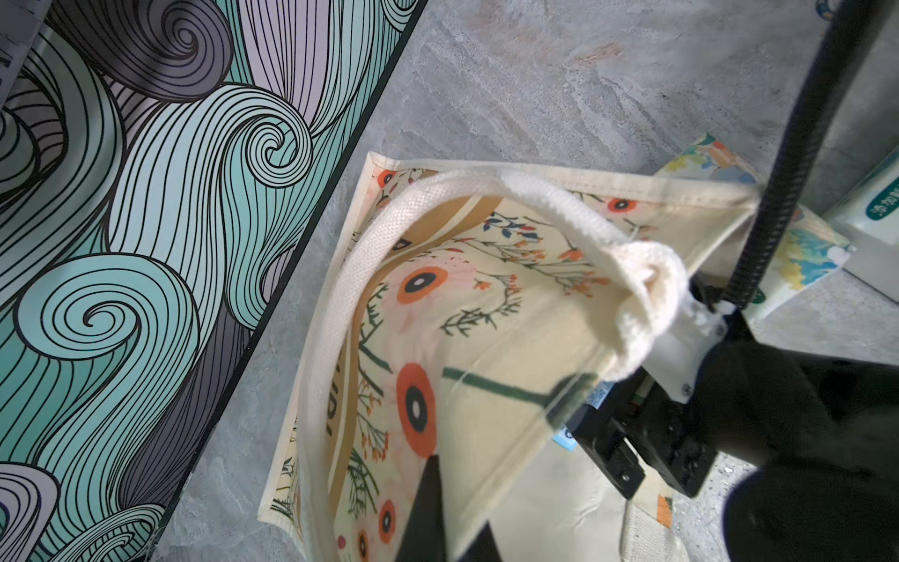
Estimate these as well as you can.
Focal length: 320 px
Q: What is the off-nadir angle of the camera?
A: 23°
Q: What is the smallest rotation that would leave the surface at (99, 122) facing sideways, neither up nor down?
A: 0°
